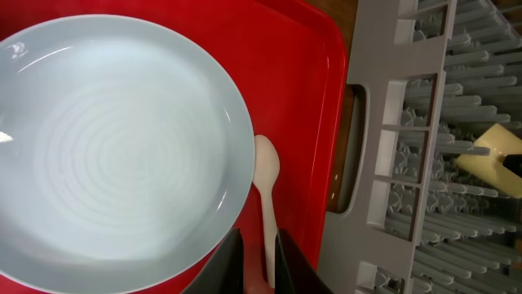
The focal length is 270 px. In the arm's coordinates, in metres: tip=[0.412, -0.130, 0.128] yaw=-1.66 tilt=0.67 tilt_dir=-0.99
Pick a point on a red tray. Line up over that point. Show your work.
Red tray: pixel (272, 39)
Where the gripper would land: (171, 181)
Error right in the image ≈ 0.095 m
Error up in the image ≈ 0.128 m
Image right, in the arm's axes = (cos(yaw), sin(yaw)) = (cos(-1.66), sin(-1.66)) = (-0.089, -0.996)
Image up, in the arm's axes = (-sin(yaw), cos(yaw)) = (0.996, -0.089)
Move = error right * image right + error up * image up = 0.095 * (-0.089, -0.996) + 0.128 * (0.996, -0.089) = (0.119, -0.106) m
New position = tip + move = (0.412, -0.130) + (0.119, -0.106) = (0.531, -0.236) m
Length of the move = sqrt(0.119^2 + (-0.106)^2) = 0.159 m
Lined up before the move (within 0.02 m)? 0.159 >= 0.02, so no
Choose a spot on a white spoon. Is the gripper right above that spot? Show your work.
White spoon: pixel (267, 158)
Where the gripper would land: (171, 181)
Error right in the image ≈ 0.085 m
Error up in the image ≈ 0.015 m
Image right, in the arm's axes = (cos(yaw), sin(yaw)) = (cos(-1.66), sin(-1.66)) = (-0.089, -0.996)
Image up, in the arm's axes = (-sin(yaw), cos(yaw)) = (0.996, -0.089)
Move = error right * image right + error up * image up = 0.085 * (-0.089, -0.996) + 0.015 * (0.996, -0.089) = (0.007, -0.086) m
New position = tip + move = (0.412, -0.130) + (0.007, -0.086) = (0.419, -0.216) m
Length of the move = sqrt(0.007^2 + (-0.086)^2) = 0.086 m
Lined up (within 0.02 m)? 0.086 >= 0.02, so no
